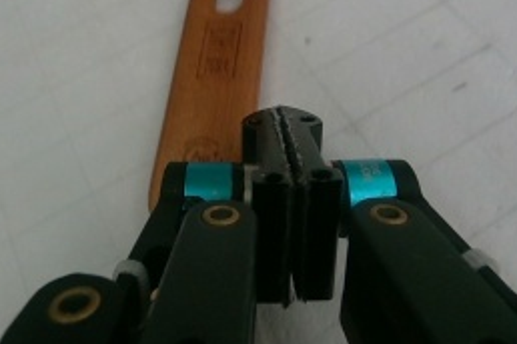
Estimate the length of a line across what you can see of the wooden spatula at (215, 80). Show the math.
True size ≈ 2.4 cm
Edges: (175, 72), (260, 89)
Size in the image = √((260 − 175)² + (89 − 72)²) = 87 px
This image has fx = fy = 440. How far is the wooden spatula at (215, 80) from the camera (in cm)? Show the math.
Depth = focal length × true size / size in the image = 440 × 2.4 / 87 = 12.1 cm
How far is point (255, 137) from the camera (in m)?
0.091
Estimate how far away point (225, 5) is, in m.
0.142
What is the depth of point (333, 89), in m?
0.125
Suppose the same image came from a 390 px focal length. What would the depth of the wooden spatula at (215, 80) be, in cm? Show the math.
Depth = focal length × true size / size in the image = 390 × 2.4 / 87 = 10.8 cm
